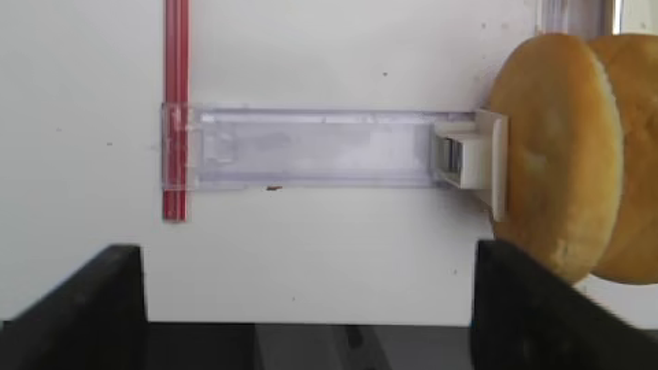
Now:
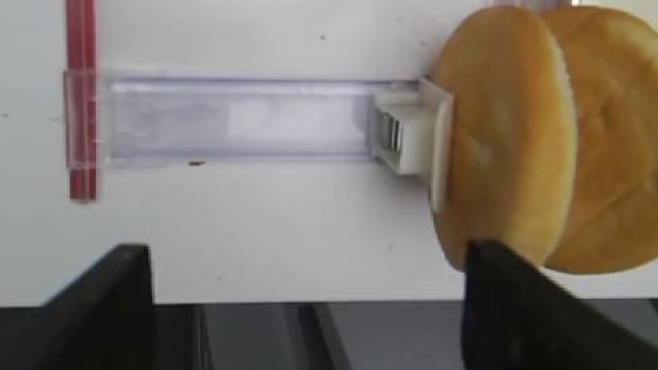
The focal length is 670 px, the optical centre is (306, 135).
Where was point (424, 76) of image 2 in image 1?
[479, 107]
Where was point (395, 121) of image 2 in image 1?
[454, 143]
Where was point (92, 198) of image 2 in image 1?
[182, 218]
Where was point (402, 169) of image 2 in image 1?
[463, 184]
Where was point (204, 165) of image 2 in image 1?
[281, 189]
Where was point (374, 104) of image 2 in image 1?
[435, 132]
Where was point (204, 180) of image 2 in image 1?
[281, 203]
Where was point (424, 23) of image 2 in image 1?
[477, 61]
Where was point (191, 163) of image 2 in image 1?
[269, 188]
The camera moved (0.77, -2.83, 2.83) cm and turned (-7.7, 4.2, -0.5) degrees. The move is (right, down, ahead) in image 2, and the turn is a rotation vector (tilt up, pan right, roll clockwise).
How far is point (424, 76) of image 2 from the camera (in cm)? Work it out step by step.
Match in image 1: (479, 107)
Lens distortion: small
Corrected for the turn = (479, 107) rotated by (7.7, -4.2, 0.5) degrees = (430, 18)
Shift in y = 18 - 76 = -58 px
Pixels from centre = 18 - 135 = -117 px
Depth = (focal length * move down - pixels from centre * move ahead) / shift = (670 * (-2.83) - (-117) * 2.83) / (-58) = (-1896.1 - (-331.11)) / (-58) = -1564.99 / (-58) = 27.0 cm
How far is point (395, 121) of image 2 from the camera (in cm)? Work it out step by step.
Match in image 1: (454, 143)
Lens distortion: small
Corrected for the turn = (454, 143) rotated by (7.7, -4.2, 0.5) degrees = (404, 54)
Shift in y = 54 - 121 = -67 px
Pixels from centre = 54 - 135 = -81 px
Depth = (focal length * move down - pixels from centre * move ahead) / shift = (670 * (-2.83) - (-81) * 2.83) / (-67) = (-1896.1 - (-229.23)) / (-67) = -1666.87 / (-67) = 24.9 cm
